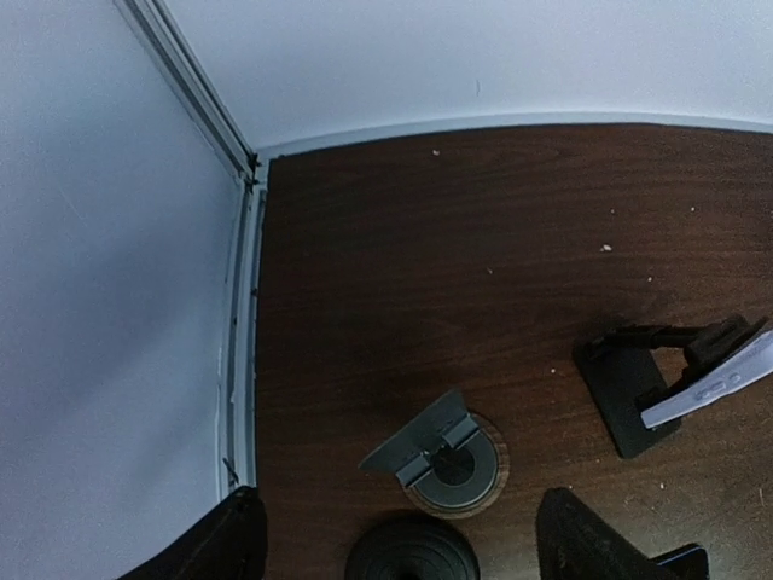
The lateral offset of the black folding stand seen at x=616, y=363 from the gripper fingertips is nineteen centimetres to the right.
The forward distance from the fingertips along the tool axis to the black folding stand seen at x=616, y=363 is twenty-one centimetres.
